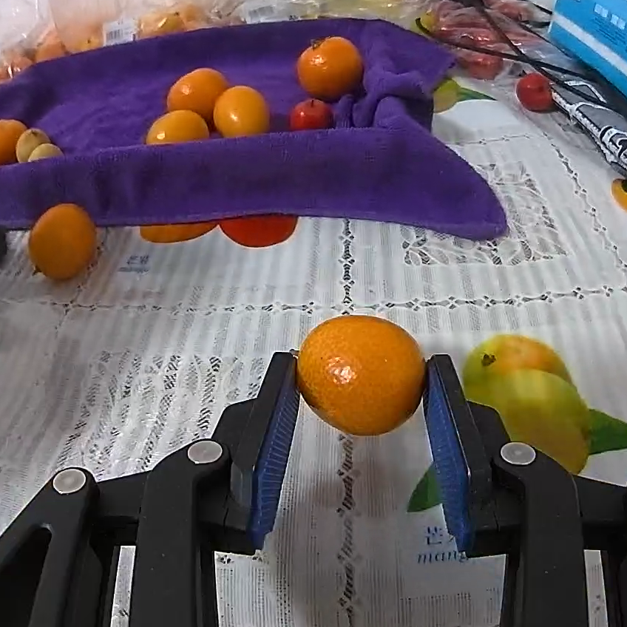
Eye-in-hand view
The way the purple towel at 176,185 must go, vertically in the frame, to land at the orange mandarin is down.
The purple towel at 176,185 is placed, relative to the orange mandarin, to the left in this shot.
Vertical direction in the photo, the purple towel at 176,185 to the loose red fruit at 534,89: up.
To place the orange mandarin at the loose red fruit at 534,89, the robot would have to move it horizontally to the right in the image.
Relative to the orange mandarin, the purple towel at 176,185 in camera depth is farther.
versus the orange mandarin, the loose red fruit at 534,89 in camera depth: farther
